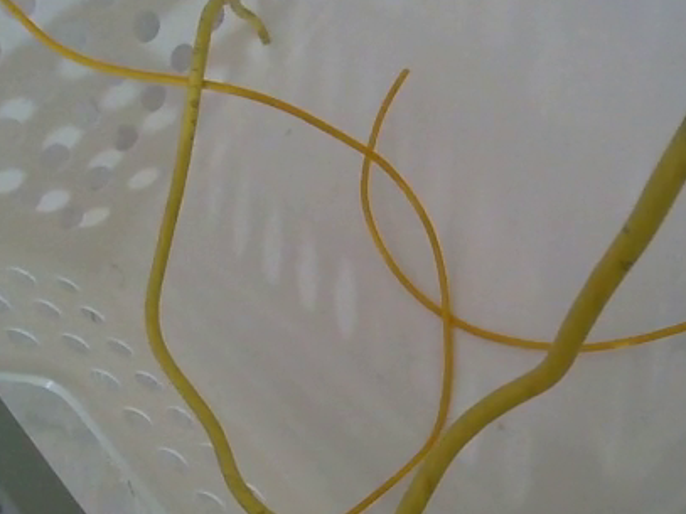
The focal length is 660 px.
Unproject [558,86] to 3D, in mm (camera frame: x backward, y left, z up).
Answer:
(-175, -57, 44)

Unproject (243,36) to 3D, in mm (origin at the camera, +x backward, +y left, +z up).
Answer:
(-217, 31, 69)

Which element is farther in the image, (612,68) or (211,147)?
(211,147)

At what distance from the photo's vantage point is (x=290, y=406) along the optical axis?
18.4 centimetres

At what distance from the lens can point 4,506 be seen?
4.69 inches

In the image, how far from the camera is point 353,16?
8.14 inches

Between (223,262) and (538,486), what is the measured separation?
11.2 cm

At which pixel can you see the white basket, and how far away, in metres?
[17,214], 0.191 metres

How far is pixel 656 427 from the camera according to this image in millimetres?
145

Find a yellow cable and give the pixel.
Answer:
(634, 233)

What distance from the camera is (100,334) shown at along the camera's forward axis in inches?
7.67

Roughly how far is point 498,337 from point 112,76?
0.130 meters

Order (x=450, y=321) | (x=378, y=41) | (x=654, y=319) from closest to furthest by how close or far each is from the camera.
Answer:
1. (x=654, y=319)
2. (x=450, y=321)
3. (x=378, y=41)

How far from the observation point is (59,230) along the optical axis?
0.203 m

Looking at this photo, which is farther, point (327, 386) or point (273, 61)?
point (273, 61)

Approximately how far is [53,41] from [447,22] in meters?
0.106

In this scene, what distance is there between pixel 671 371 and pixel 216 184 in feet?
0.463

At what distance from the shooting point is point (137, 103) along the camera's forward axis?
0.678 ft

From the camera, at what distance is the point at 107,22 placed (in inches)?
7.38
